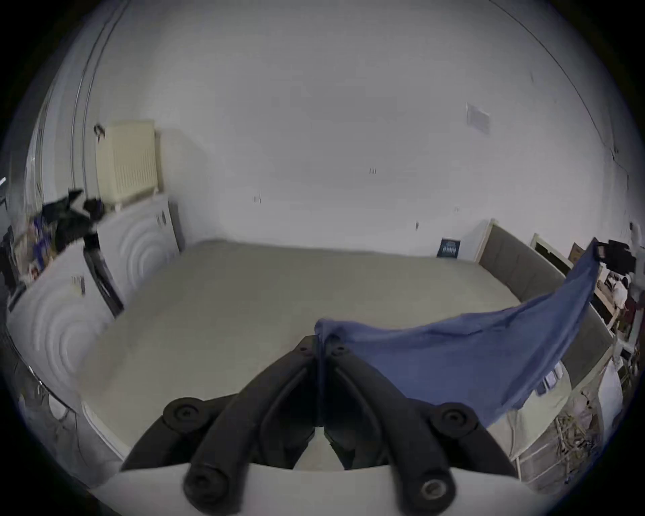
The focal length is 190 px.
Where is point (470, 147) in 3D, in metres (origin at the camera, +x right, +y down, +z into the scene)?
(0.918, -0.693, 0.816)

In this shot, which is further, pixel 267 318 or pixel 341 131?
pixel 341 131

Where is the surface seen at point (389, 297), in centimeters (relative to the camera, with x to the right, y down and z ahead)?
(28.7, 16.5, 77.5)

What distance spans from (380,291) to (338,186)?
0.598 metres

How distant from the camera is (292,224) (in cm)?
110.4

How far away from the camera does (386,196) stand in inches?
39.91

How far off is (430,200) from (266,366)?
1.181 m

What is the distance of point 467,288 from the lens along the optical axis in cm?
84.2

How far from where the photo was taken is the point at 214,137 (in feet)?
2.777

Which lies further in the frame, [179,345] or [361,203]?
[361,203]

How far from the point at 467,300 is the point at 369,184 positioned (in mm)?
801

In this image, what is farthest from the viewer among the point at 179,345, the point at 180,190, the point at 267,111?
the point at 180,190

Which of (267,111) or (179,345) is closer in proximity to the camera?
(179,345)

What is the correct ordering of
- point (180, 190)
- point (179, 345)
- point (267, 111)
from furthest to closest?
point (180, 190)
point (267, 111)
point (179, 345)

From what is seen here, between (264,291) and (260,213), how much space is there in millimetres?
536

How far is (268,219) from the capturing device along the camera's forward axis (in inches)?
43.04

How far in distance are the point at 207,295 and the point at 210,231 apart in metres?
0.629

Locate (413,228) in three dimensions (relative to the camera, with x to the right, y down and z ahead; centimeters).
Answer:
(56.6, -19.2, 109.9)

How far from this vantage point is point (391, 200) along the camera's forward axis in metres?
1.023

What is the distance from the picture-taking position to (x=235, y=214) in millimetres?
1079

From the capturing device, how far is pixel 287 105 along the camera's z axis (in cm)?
78.1

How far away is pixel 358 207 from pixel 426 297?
0.605 meters

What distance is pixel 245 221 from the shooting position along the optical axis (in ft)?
3.609
